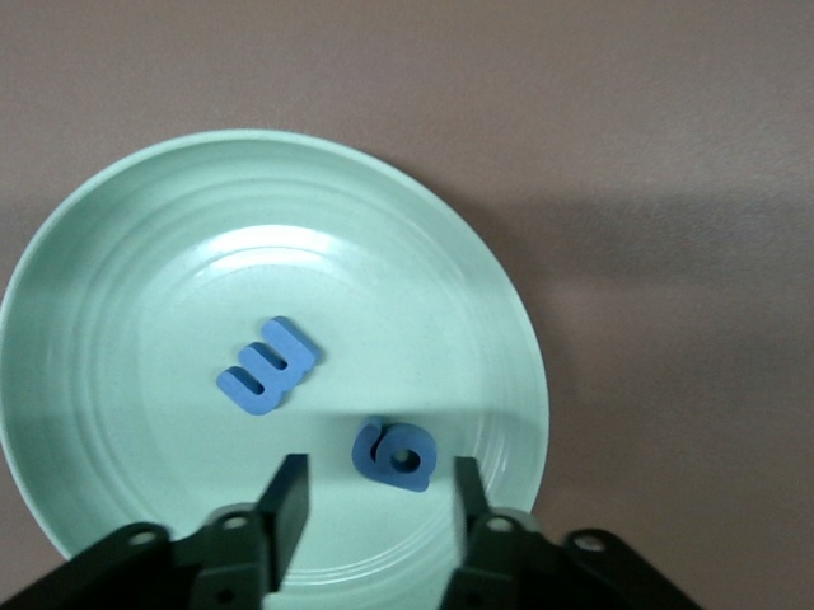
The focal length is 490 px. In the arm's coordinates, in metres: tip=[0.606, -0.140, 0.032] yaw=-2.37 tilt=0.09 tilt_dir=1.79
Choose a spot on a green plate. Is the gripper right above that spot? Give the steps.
Green plate: pixel (129, 191)
Spot straight below the gripper: (386, 464)
Gap right in the picture ~ -0.085 m
Gap up in the picture ~ 0.103 m
Picture right, in the arm's axes = (cos(yaw), sin(yaw)) = (cos(-2.37), sin(-2.37)) = (-0.717, -0.697)
Picture up, in the arm's axes = (-sin(yaw), cos(yaw)) = (0.697, -0.717)
Move = gap right * picture right + gap up * picture up = -0.085 * (-0.717, -0.697) + 0.103 * (0.697, -0.717) = (0.133, -0.015) m
Goal = tip + move = (0.606, -0.140) + (0.133, -0.015) = (0.739, -0.155) m
Distance to move = sqrt(0.133**2 + (-0.015)**2) = 0.134 m
Lined up (within 0.02 m)? 0.134 >= 0.02, so no
